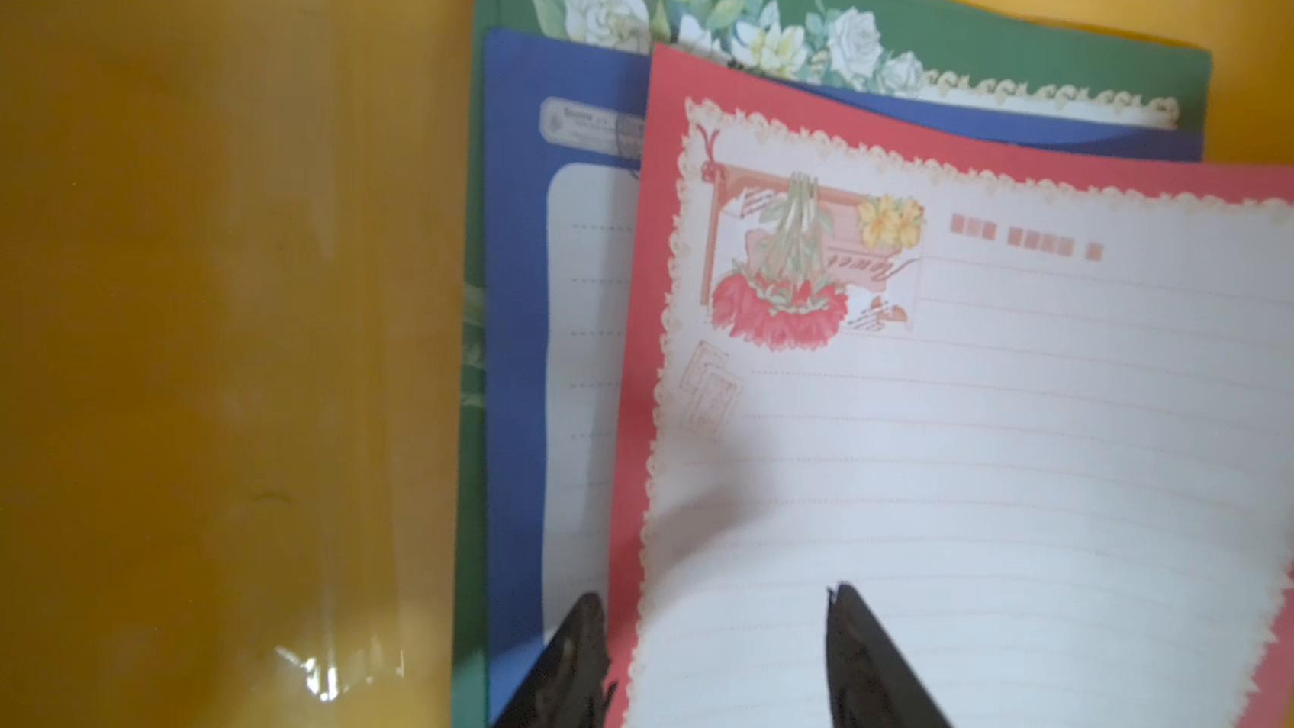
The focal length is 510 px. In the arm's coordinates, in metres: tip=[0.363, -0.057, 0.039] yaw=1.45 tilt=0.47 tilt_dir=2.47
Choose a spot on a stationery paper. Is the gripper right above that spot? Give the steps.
Stationery paper: at (1023, 389)
Spot straight below the gripper: (706, 581)
Offset right in the image: about 0.071 m
Offset up in the image: about 0.034 m
Image right, in the arm's axes = (cos(yaw), sin(yaw)) = (cos(1.45), sin(1.45)) = (0.121, 0.993)
Image up, in the arm's axes = (-sin(yaw), cos(yaw)) = (-0.993, 0.121)
Move = offset right * image right + offset up * image up = 0.071 * (0.121, 0.993) + 0.034 * (-0.993, 0.121) = (-0.025, 0.075) m
Goal = tip + move = (0.363, -0.057) + (-0.025, 0.075) = (0.338, 0.018) m
Length of the move = sqrt((-0.025)^2 + 0.075^2) = 0.079 m
Lined up (within 0.02 m)? 0.079 >= 0.02, so no
